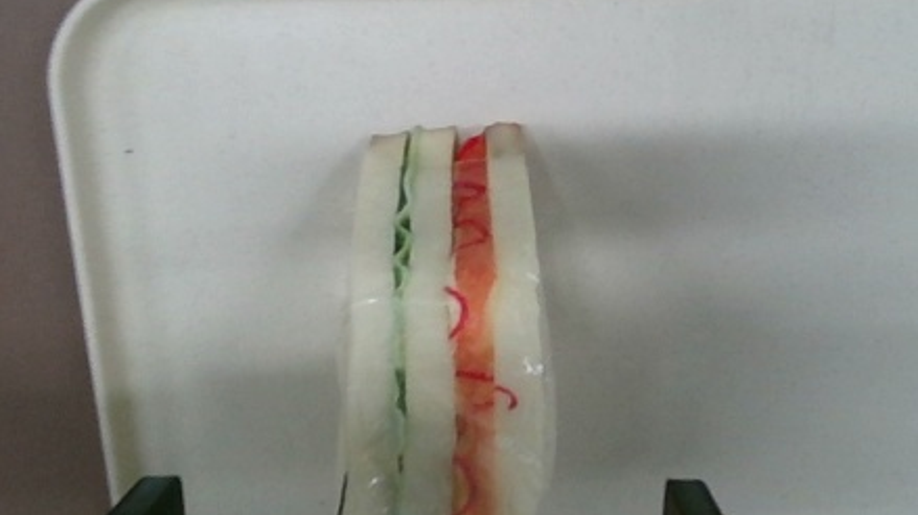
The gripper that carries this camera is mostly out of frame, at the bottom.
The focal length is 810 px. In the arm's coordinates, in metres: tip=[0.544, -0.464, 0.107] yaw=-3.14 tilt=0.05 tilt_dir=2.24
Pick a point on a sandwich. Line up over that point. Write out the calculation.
Sandwich: at (442, 432)
Where the gripper would land: (434, 432)
Offset right in the image: about 0.002 m
Offset up in the image: about -0.001 m
Image right, in the arm's axes = (cos(yaw), sin(yaw)) = (cos(-3.14), sin(-3.14)) = (-1.000, -0.002)
Image up, in the arm's axes = (-sin(yaw), cos(yaw)) = (0.002, -1.000)
Move = offset right * image right + offset up * image up = 0.002 * (-1.000, -0.002) + (-0.001) * (0.002, -1.000) = (-0.002, 0.001) m
New position = tip + move = (0.544, -0.464) + (-0.002, 0.001) = (0.542, -0.463) m
Distance to move = sqrt((-0.002)^2 + 0.001^2) = 0.002 m
Lined up already (within 0.02 m)? 0.002 < 0.02, so yes
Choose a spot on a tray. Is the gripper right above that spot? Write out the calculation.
Tray: at (818, 241)
Where the gripper would land: (434, 432)
Offset right in the image: about 0.123 m
Offset up in the image: about 0.026 m
Image right, in the arm's axes = (cos(yaw), sin(yaw)) = (cos(-3.14), sin(-3.14)) = (-1.000, -0.002)
Image up, in the arm's axes = (-sin(yaw), cos(yaw)) = (0.002, -1.000)
Move = offset right * image right + offset up * image up = 0.123 * (-1.000, -0.002) + 0.026 * (0.002, -1.000) = (-0.123, -0.026) m
New position = tip + move = (0.544, -0.464) + (-0.123, -0.026) = (0.421, -0.490) m
Distance to move = sqrt((-0.123)^2 + (-0.026)^2) = 0.126 m
Lined up (within 0.02 m)? 0.126 >= 0.02, so no
